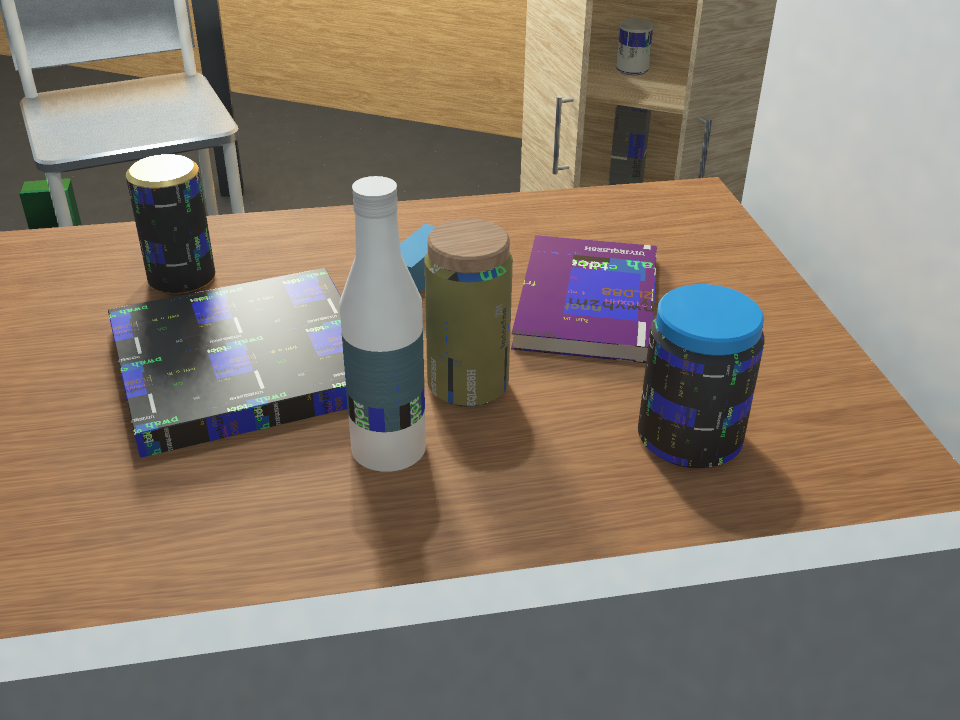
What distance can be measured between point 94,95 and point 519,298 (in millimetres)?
1853

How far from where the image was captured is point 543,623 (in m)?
0.406

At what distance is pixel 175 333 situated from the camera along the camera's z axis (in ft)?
3.012

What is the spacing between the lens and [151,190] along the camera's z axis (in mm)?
945

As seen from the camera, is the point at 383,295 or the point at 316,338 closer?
the point at 383,295

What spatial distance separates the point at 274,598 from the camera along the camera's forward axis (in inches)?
27.82

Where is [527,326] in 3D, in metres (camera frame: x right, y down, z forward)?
(0.043, -0.031, 0.946)

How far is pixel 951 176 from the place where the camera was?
2.838 ft

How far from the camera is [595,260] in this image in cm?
104.3

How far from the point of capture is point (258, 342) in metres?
0.908

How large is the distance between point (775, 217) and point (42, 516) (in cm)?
83.7

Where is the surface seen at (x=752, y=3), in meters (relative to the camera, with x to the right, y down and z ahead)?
(0.504, -0.660, 1.920)

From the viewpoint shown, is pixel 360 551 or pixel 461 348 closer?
pixel 360 551

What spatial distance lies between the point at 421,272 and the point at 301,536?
345mm

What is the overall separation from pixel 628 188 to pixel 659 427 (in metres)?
0.481

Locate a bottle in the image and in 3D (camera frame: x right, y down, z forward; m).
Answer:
(382, 337), at (-0.069, -0.016, 0.737)

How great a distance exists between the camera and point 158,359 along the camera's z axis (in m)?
0.886

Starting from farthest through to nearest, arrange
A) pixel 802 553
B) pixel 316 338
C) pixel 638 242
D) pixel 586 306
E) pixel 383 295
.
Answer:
pixel 638 242, pixel 586 306, pixel 316 338, pixel 383 295, pixel 802 553
